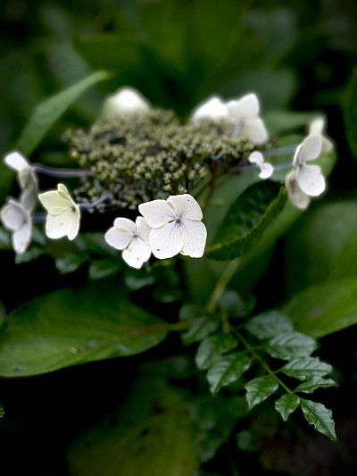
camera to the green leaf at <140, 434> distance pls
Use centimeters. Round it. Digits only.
43

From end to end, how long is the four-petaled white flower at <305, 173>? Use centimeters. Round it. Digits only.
3

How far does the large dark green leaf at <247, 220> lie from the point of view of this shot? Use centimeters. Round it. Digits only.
41

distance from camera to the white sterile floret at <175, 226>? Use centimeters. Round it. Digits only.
37

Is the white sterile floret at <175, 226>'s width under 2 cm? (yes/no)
No.

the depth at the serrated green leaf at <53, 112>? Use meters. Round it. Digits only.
0.45

